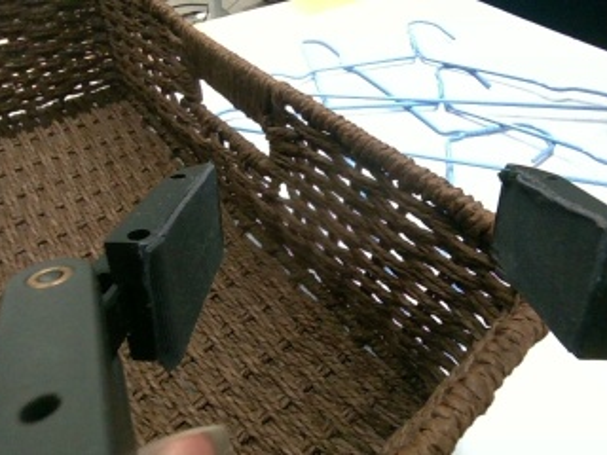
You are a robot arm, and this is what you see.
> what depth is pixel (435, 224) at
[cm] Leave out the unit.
16
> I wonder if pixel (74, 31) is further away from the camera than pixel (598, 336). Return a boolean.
True
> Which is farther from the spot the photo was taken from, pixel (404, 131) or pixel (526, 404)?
pixel (404, 131)
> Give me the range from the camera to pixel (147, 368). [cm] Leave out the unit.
22
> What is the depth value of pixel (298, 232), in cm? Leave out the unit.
23
